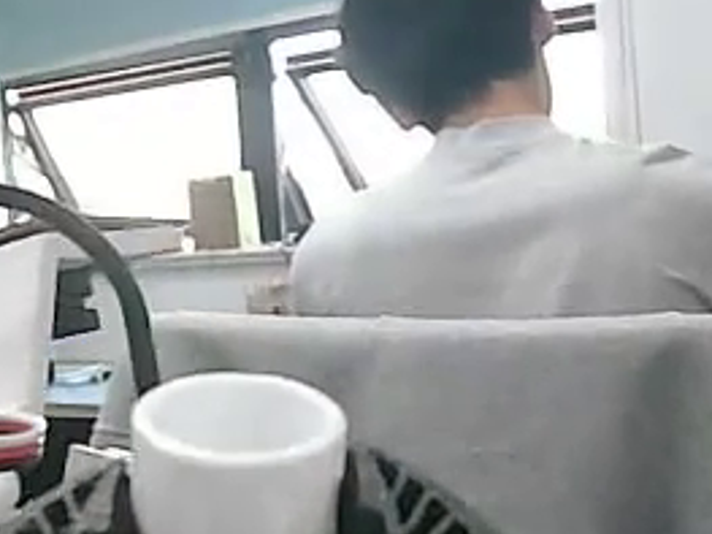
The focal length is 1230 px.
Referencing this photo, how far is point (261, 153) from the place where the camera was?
3167mm

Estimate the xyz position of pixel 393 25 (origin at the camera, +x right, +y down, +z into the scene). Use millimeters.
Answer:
(34, -218, 1111)

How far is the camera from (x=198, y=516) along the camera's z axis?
118mm

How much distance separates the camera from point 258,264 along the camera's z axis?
3079mm

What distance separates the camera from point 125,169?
3450 mm

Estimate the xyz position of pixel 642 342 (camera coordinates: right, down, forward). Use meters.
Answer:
(0.165, 0.044, 0.714)

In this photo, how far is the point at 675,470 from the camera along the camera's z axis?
71.4 cm

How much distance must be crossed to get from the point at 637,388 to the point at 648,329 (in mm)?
35

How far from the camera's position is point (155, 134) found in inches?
133.10

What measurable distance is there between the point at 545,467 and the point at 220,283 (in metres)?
2.472

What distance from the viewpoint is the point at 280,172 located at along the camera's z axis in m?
3.128

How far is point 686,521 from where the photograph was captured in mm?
712

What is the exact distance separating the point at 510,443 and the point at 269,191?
245.8cm

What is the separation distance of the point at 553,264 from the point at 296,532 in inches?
32.26

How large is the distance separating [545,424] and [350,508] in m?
0.628

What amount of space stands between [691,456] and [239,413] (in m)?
0.620

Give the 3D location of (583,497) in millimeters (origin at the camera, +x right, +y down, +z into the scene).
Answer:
(133, 135, 727)

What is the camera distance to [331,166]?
306.5 centimetres
